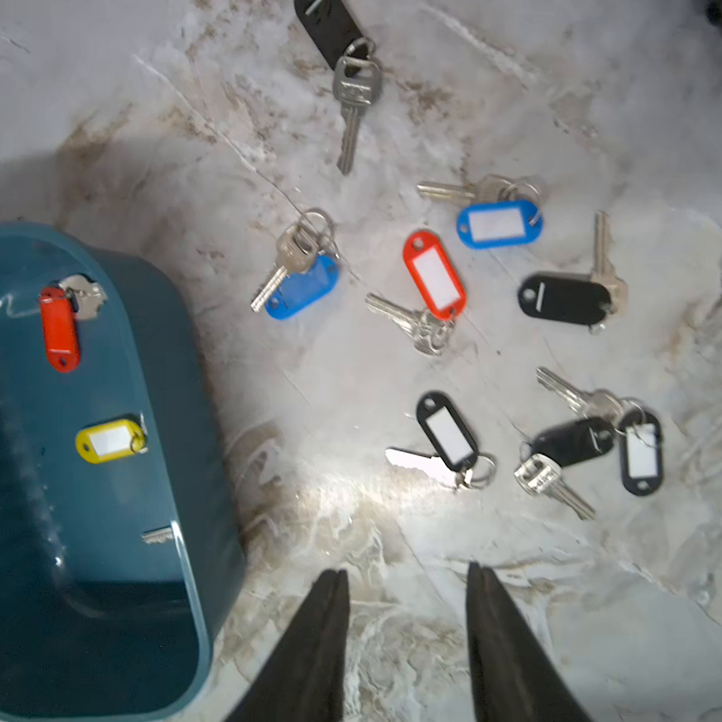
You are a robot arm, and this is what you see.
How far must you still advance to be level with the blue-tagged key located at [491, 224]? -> 15.3 cm
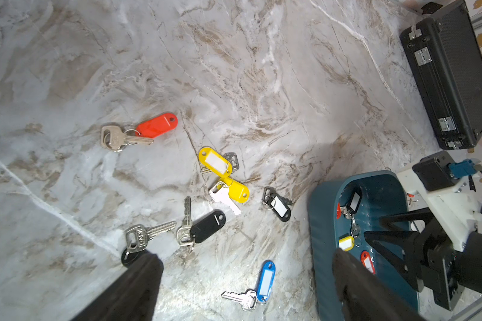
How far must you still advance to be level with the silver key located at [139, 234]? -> 9.7 cm
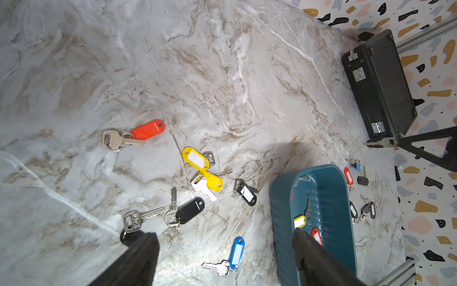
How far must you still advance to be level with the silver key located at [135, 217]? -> 9.6 cm
